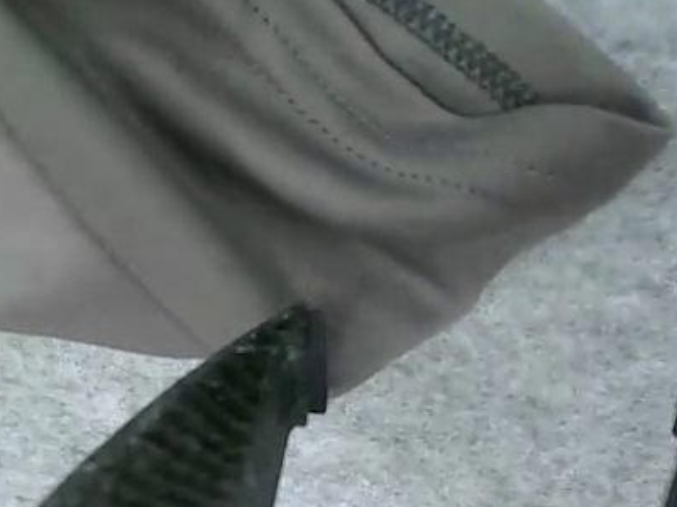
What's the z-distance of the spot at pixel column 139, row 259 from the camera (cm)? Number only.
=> 15.7
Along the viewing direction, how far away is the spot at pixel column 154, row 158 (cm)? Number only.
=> 14.4
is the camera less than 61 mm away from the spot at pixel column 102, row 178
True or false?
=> False.
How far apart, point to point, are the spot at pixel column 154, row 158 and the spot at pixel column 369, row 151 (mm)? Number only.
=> 40
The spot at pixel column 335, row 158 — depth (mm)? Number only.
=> 136
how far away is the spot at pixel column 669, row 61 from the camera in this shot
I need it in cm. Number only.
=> 12.7
